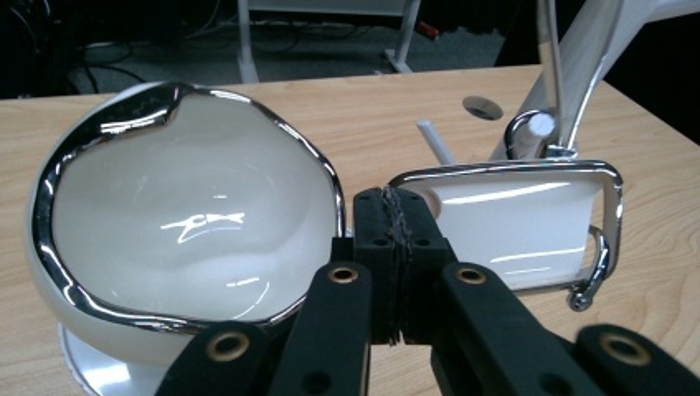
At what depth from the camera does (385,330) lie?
8.1 centimetres

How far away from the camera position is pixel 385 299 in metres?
0.080

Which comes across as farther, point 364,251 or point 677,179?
point 677,179

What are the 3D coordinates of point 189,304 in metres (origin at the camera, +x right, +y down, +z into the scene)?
(-0.092, 0.061, 0.204)

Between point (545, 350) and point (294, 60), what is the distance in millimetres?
1795

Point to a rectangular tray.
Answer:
(515,225)

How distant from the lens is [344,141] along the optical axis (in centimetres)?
34.7

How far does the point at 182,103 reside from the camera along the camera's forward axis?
158 millimetres

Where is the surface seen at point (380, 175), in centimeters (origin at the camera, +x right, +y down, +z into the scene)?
(2.7, -2.0, 32.3)

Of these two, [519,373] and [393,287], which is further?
[393,287]

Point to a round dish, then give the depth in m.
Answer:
(187,240), 0.214 m

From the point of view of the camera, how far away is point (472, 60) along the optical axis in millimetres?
2001

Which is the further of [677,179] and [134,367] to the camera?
[677,179]

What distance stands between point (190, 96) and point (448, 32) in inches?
93.40

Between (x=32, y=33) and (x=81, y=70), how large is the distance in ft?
0.756

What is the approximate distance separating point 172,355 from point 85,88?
5.131ft

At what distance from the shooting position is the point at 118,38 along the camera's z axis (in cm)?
155.0

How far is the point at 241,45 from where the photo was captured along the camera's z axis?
4.828 ft

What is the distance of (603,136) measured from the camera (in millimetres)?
427
